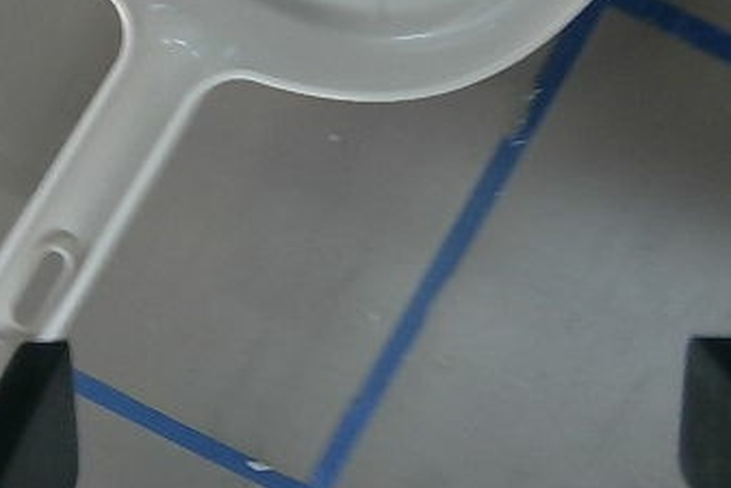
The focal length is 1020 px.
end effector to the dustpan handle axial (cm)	18
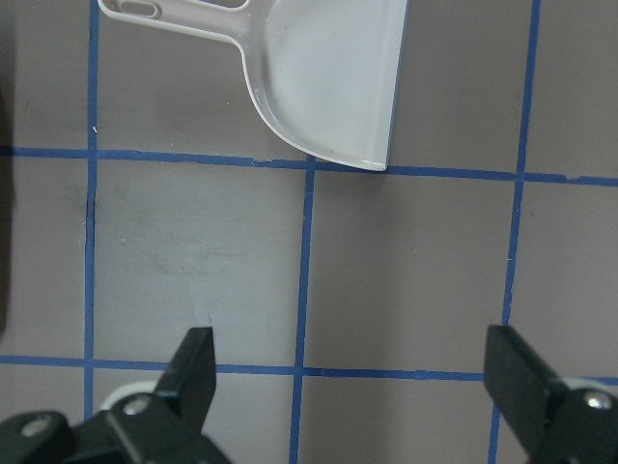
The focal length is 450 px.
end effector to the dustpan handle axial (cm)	29
